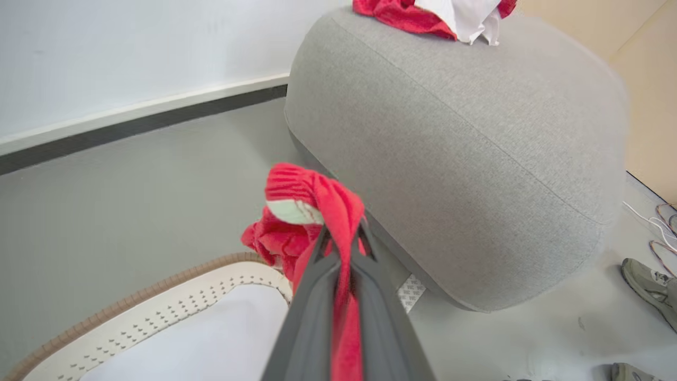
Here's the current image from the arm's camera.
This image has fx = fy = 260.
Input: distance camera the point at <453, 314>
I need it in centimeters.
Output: About 52.9 centimeters.
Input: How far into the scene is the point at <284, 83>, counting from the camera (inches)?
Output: Roughly 28.7 inches from the viewpoint.
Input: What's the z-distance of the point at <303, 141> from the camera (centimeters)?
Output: Estimated at 51.6 centimeters.
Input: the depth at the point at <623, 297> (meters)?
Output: 0.693 meters, roughly.
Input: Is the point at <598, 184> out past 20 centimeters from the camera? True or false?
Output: True
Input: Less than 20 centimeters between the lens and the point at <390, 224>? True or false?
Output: False
